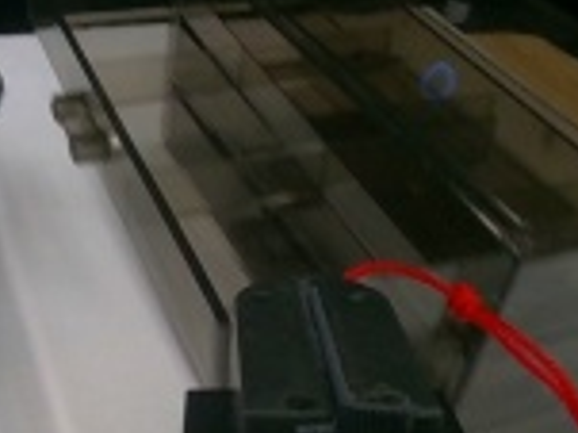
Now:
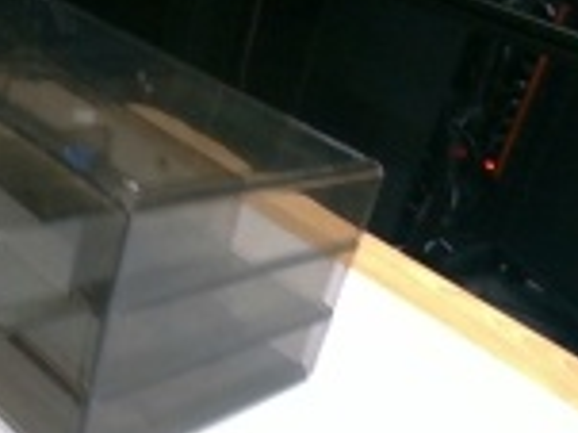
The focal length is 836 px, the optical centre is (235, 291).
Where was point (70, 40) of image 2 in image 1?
out of view
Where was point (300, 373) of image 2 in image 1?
out of view
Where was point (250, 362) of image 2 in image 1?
out of view
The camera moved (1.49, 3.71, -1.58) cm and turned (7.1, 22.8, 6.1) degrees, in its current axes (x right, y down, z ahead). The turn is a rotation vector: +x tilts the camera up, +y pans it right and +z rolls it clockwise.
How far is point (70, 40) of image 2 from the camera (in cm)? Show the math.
Same point in image 1: out of view, so can't triangulate
Depth ≈ 42.0 cm
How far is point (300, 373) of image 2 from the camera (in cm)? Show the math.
Same point in image 1: out of view, so can't triangulate
Depth ≈ 36.4 cm
